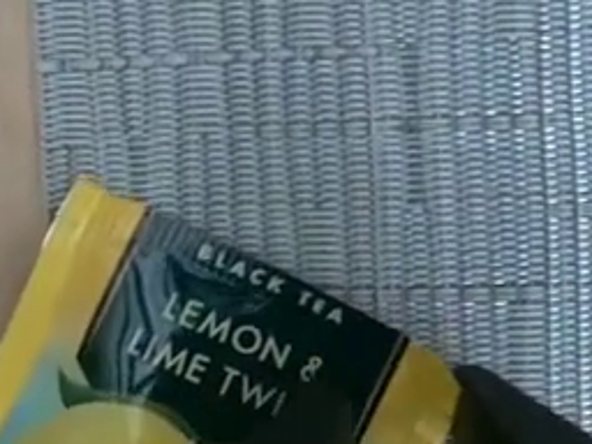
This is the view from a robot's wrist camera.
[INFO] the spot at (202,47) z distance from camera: 4 in
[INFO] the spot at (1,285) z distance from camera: 4 in
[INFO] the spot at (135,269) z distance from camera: 4 in
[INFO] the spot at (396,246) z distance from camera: 4 in
